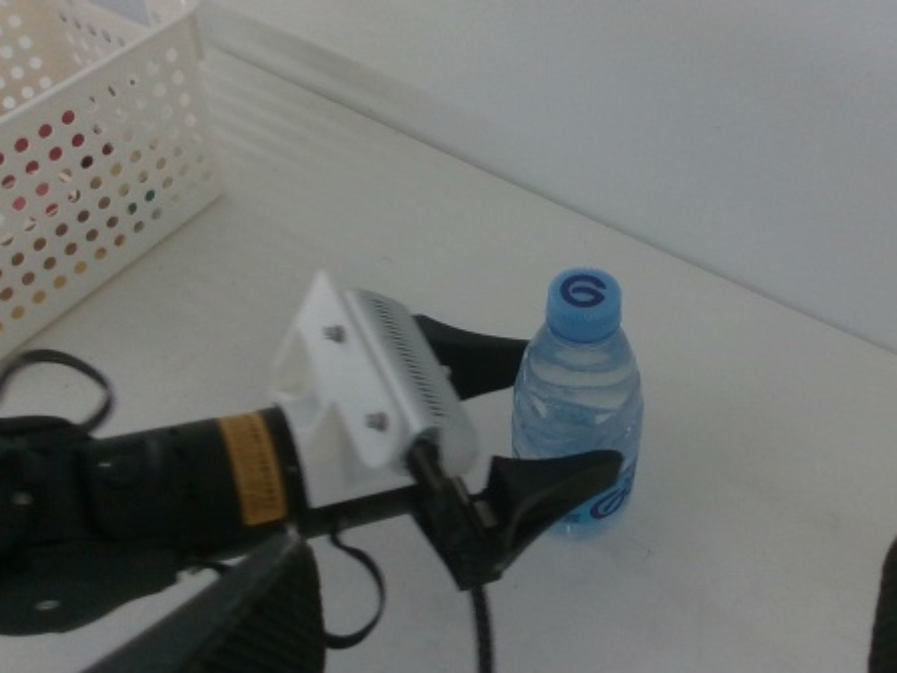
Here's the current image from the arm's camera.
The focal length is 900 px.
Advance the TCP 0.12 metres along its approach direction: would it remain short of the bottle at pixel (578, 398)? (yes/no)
yes
